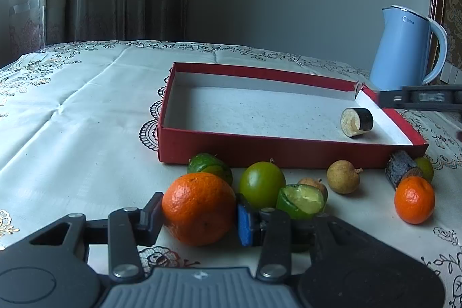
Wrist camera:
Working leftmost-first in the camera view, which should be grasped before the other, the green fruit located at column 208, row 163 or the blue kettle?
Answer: The green fruit
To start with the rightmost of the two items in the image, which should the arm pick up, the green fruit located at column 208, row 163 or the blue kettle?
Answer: The blue kettle
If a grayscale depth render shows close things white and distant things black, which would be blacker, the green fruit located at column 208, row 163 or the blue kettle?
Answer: The blue kettle
